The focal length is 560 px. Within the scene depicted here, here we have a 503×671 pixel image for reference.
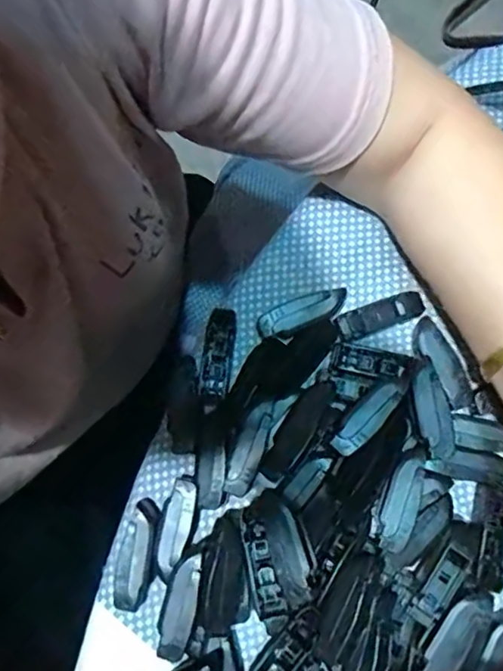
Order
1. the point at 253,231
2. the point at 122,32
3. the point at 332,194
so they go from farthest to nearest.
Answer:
the point at 253,231
the point at 332,194
the point at 122,32

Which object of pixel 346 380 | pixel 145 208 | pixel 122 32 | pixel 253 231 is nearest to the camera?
pixel 122 32

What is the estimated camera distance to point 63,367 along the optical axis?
0.32m

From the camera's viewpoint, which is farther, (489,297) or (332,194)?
(332,194)

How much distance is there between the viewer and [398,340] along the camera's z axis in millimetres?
342

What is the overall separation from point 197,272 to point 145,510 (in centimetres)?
30.0

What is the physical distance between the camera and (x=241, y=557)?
0.30 meters

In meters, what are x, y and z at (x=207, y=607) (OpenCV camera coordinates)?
(-0.022, 0.138, 0.287)

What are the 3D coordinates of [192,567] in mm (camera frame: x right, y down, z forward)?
(-30, 118, 286)

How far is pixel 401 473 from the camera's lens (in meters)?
0.30

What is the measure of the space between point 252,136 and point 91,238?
0.304 feet

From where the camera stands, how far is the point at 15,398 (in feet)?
1.00

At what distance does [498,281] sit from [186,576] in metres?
0.21

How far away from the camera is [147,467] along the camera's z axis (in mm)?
328

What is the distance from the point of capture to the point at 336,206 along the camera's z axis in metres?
0.36

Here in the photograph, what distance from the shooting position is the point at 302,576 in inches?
10.88

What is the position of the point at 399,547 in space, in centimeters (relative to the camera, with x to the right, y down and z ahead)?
(7.6, 10.9, 28.8)

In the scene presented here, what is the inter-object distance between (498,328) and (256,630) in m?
0.21

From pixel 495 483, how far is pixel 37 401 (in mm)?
263

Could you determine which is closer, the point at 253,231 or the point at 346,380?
the point at 346,380

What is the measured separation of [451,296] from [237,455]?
139 mm

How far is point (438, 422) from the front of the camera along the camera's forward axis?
30.5 centimetres

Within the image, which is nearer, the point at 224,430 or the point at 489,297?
the point at 489,297
